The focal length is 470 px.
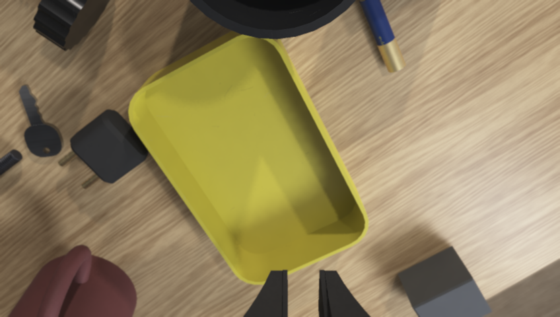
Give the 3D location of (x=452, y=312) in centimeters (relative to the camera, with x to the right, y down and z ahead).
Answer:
(11.2, 10.0, 30.6)

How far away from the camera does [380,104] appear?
0.285 metres

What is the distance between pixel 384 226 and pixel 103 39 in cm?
21.2

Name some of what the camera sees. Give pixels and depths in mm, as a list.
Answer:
- block (443,287): 302 mm
- battery (383,34): 257 mm
- plug (107,148): 266 mm
- key (39,128): 279 mm
- tray (249,156): 292 mm

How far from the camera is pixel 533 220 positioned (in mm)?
323

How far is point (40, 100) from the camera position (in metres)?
0.275

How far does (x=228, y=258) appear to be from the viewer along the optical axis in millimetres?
287

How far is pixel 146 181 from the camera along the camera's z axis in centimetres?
29.9

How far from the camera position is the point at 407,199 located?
31.2 cm

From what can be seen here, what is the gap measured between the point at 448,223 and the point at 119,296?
225 millimetres

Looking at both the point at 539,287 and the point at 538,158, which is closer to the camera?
the point at 538,158

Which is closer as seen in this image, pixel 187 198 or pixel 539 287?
pixel 187 198

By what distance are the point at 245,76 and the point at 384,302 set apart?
7.72 inches

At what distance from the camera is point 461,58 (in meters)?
0.275

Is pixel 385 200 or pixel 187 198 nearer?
pixel 187 198

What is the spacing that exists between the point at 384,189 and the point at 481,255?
3.64 inches

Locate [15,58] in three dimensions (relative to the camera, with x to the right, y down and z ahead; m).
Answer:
(-0.149, -0.056, 0.265)

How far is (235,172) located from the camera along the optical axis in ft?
0.971
